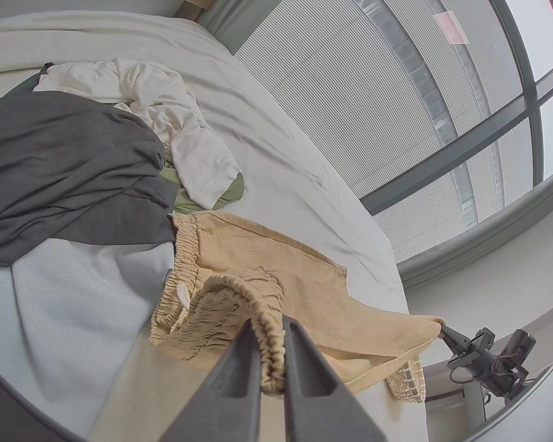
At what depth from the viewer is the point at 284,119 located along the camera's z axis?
2.854 ft

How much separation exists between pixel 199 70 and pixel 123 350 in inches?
25.14

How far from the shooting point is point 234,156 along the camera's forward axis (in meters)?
0.41

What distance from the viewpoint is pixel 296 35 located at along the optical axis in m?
0.83

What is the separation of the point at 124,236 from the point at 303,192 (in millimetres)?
488

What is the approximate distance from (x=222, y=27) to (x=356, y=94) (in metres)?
0.81

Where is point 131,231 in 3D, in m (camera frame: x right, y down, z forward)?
(-0.138, 0.011, 0.168)

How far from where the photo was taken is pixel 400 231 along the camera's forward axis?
4.946ft

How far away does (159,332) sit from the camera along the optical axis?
0.12m

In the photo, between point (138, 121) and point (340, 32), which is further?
point (340, 32)

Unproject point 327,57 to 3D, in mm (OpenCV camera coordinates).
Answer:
(288, -879, 898)

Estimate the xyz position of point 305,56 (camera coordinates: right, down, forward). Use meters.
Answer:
(0.168, -0.886, 0.906)

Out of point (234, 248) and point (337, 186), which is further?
point (337, 186)

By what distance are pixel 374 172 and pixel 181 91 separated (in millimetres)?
1382

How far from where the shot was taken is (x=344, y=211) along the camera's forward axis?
849 mm

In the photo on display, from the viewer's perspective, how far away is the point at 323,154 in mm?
1267

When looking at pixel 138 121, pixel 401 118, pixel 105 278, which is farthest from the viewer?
pixel 401 118

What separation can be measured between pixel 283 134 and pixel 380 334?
71.9 cm

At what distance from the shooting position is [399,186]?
1.31 m

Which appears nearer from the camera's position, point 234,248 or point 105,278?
point 105,278

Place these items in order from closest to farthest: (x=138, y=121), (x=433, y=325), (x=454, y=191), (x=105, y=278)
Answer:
(x=105, y=278)
(x=138, y=121)
(x=433, y=325)
(x=454, y=191)

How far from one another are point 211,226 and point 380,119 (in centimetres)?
128.2

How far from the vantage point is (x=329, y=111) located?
109.7 centimetres
